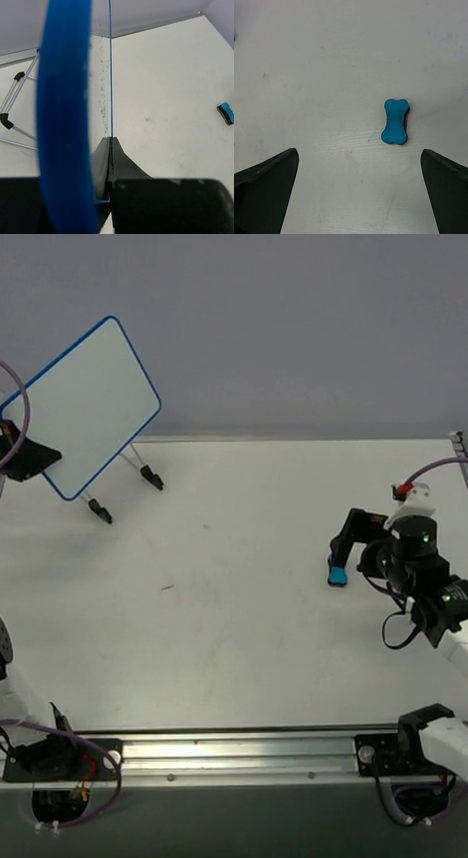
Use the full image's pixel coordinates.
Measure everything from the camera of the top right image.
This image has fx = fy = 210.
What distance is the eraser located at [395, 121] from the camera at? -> 31.6 centimetres
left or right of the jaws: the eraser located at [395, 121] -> right
